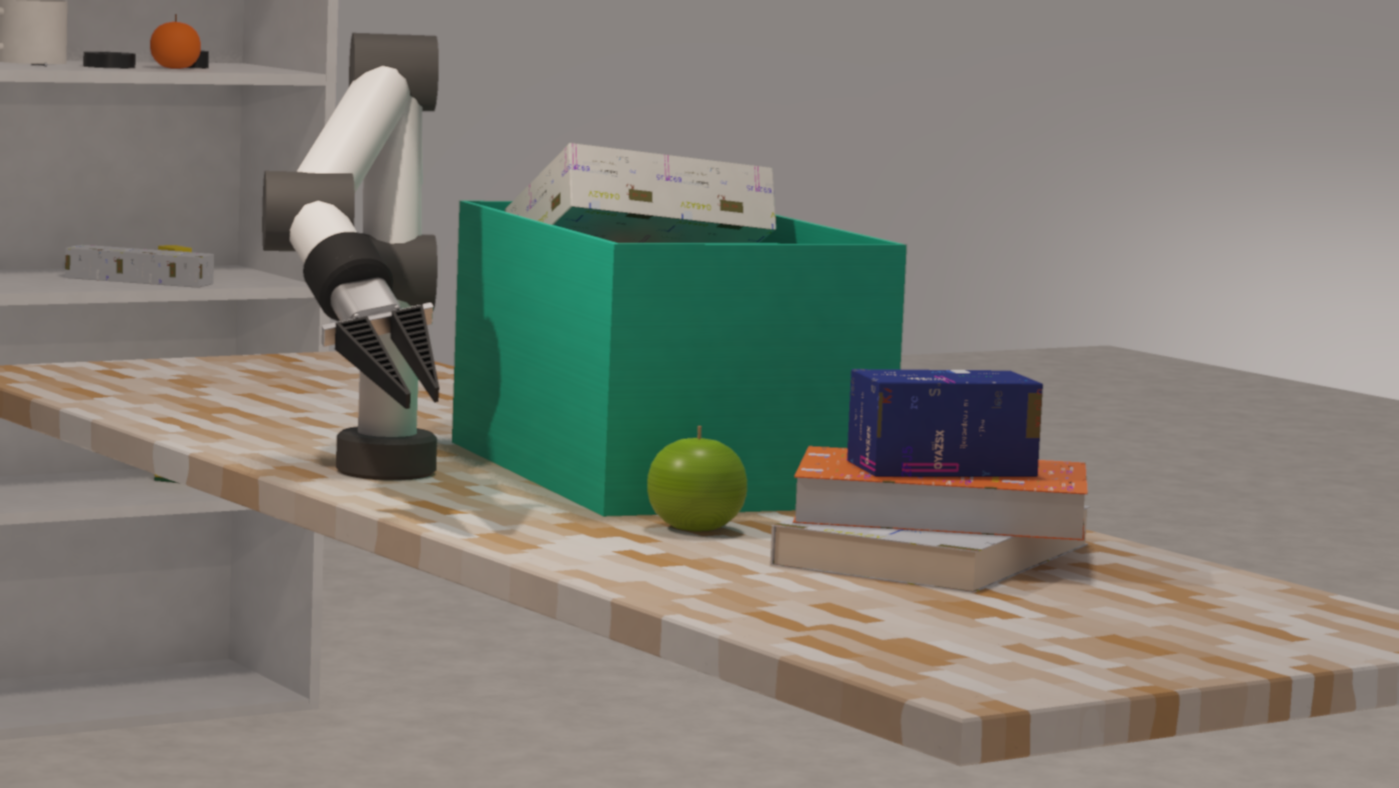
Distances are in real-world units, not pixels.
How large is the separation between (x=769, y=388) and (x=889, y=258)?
148 mm

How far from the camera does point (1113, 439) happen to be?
7.369m

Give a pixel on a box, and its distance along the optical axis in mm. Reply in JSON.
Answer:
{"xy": [651, 197], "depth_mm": 2847}

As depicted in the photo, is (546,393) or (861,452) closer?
(861,452)

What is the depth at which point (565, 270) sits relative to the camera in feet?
8.932

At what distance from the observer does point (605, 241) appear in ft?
8.657

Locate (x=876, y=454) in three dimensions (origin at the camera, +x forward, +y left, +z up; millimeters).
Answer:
(2487, -134, -46)

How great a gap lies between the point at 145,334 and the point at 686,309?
211.9 centimetres

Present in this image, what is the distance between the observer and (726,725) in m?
4.558

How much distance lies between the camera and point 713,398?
267.4 cm

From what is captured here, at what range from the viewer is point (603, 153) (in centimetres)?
284.1

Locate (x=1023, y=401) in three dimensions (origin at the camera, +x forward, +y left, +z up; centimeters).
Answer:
(251.0, -24.7, -0.6)

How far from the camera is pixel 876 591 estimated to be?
2.395 meters

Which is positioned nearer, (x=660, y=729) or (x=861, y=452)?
(x=861, y=452)

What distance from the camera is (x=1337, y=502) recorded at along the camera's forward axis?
6645mm

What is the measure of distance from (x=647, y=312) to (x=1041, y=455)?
4525mm

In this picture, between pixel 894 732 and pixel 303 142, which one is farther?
pixel 303 142

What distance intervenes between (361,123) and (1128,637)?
0.832 meters
